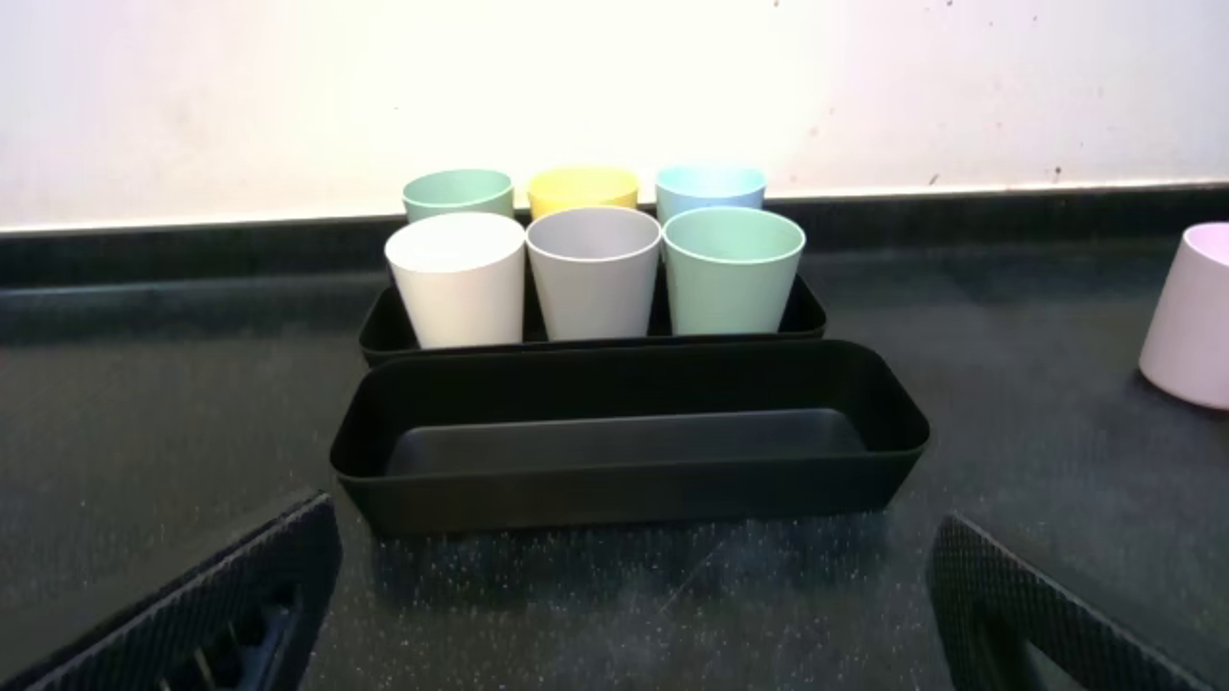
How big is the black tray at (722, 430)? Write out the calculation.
Physical size ≈ 28.4 cm
Edges: (332, 449), (927, 421)
Size in pixels = sqrt((927 - 332)^2 + (449 - 421)^2) = 596 px
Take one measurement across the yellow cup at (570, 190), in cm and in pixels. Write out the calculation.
Physical size ≈ 8.4 cm
Edges: (528, 195), (637, 183)
Size in pixels = sqrt((637 - 528)^2 + (195 - 183)^2) = 110 px
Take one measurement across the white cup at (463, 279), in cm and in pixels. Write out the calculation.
Physical size ≈ 7.2 cm
Edges: (396, 283), (522, 276)
Size in pixels = sqrt((522 - 396)^2 + (283 - 276)^2) = 126 px
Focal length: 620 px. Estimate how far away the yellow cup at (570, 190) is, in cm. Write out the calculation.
Distance from the camera = focal length * physical size / size in pixels = 620 * 8.4 / 110 = 47.3 cm
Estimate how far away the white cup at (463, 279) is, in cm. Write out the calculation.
Distance from the camera = focal length * physical size / size in pixels = 620 * 7.2 / 126 = 35.4 cm
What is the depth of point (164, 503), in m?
0.325
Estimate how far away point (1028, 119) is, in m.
0.563
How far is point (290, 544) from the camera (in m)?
0.091
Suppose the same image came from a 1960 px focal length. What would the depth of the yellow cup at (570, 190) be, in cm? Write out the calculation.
Distance from the camera = focal length * physical size / size in pixels = 1960 * 8.4 / 110 = 149.7 cm
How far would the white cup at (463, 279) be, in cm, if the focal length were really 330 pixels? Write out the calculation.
Distance from the camera = focal length * physical size / size in pixels = 330 * 7.2 / 126 = 18.9 cm
